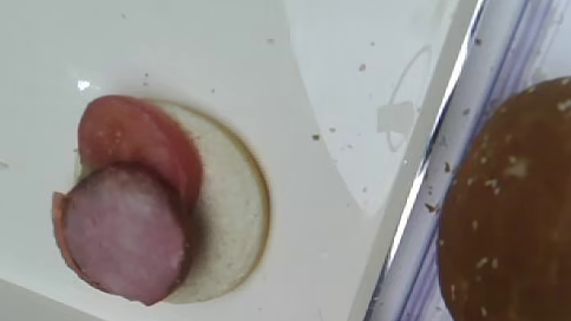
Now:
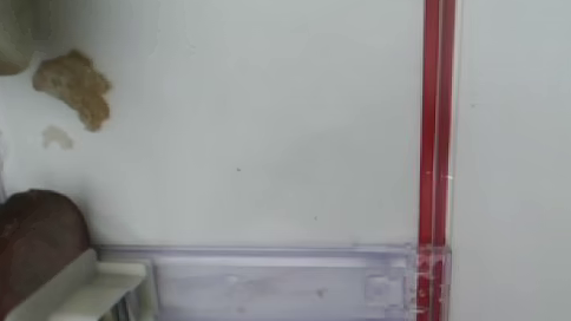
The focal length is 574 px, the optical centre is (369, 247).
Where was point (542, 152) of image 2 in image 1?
out of view
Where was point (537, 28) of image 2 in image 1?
out of view
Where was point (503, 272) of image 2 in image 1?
out of view
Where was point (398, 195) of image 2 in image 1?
out of view
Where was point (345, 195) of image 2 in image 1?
out of view
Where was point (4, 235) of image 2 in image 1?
out of view
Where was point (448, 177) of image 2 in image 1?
out of view
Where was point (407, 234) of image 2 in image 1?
out of view
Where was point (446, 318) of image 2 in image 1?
out of view
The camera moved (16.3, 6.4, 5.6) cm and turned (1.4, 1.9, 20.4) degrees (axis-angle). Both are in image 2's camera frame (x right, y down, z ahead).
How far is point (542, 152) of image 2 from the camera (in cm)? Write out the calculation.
Same point in image 1: out of view, so can't triangulate
Depth by eye ≈ 20.0 cm
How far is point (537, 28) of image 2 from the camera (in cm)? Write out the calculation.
Same point in image 1: out of view, so can't triangulate
Depth by eye ≈ 18.4 cm
